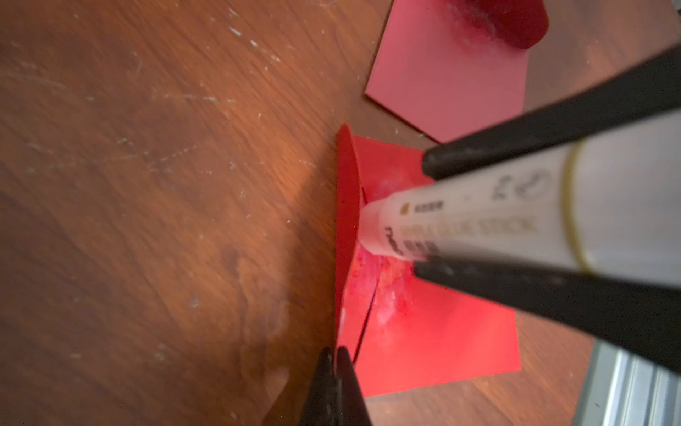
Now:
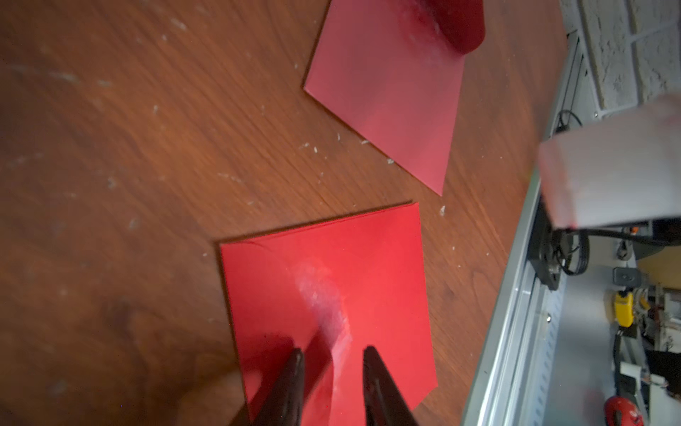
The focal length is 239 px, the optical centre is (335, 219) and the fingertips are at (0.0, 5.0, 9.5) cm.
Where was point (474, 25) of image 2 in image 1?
[535, 19]
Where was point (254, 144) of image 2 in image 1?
[326, 138]
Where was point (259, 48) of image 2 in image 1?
[330, 67]
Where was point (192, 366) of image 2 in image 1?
[277, 310]
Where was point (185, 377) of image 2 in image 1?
[272, 319]
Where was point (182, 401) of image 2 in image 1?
[268, 335]
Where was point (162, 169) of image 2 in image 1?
[262, 156]
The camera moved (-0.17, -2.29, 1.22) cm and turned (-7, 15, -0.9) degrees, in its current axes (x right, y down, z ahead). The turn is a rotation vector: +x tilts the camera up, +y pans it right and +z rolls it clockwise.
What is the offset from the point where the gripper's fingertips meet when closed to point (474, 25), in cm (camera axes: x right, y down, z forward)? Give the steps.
Match in image 1: (535, 19)
Lens distortion: small, but non-square pixels can throw off triangulation
Depth ≈ 16.0 cm
Right of the camera ≈ 9.3 cm
Down from the camera ≈ -12.2 cm
From the fingertips = (right, down, depth) - fingertips = (9.3, -12.2, 16.0) - (0.0, 5.0, 9.5) = (9.3, -17.2, 6.5) cm
Between the fingers? no
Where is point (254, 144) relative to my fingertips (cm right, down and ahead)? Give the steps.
Match in image 1: (326, 138)
Lens distortion: small
Without the rotation = (326, 138) rotated by (7, -15, 0.9) degrees = (261, 98)
Parallax in y = 98 - 144 = -46 px
Pixels from centre = 98 - 219 = -121 px
Depth = (focal length · move down - pixels from centre · move ahead) / parallax = (239 · (-2.29) - (-121) · 1.22) / (-46) = (-547.31 - (-147.62)) / (-46) = -399.69 / (-46) = 8.7 cm
Right of the camera ≈ -2.9 cm
Down from the camera ≈ -2.5 cm
From the fingertips = (right, down, depth) - fingertips = (-2.9, -2.5, 8.7) - (0.0, 5.0, 9.5) = (-2.9, -7.5, -0.8) cm
Between the fingers? no
